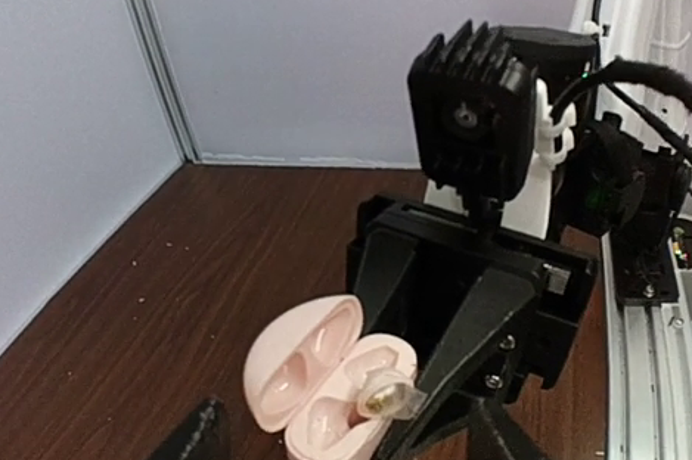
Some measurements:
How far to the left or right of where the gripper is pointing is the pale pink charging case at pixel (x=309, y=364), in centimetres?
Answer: 1 cm left
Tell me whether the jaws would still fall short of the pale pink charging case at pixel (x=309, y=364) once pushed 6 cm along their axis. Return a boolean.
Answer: False
